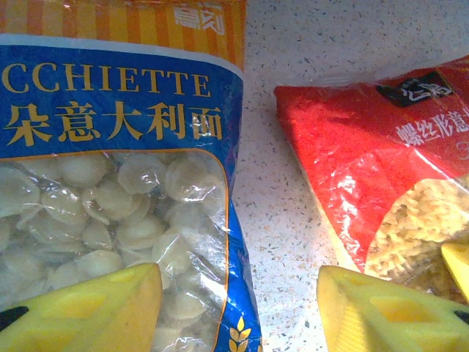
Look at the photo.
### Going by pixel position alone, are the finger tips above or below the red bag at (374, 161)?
below

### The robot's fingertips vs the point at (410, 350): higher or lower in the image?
higher

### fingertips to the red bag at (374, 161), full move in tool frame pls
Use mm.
74 millimetres right; 9 millimetres up; 77 millimetres forward

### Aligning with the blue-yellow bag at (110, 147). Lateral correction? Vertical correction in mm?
55 millimetres left; 28 millimetres up

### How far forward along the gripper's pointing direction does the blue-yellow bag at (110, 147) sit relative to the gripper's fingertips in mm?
~46 millimetres

